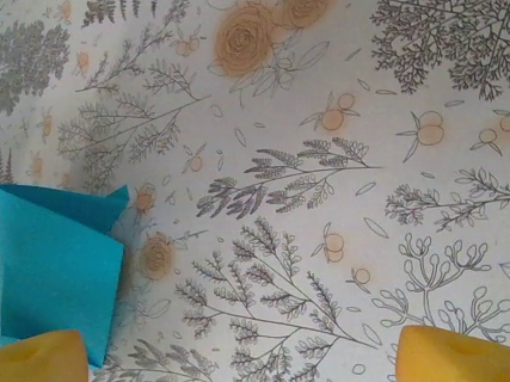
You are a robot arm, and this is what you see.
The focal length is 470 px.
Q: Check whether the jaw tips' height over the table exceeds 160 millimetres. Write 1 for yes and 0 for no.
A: 0
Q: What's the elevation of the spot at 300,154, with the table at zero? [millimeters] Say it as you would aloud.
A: Zero millimetres
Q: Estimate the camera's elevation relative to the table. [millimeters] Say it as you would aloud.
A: Two hundred eleven millimetres
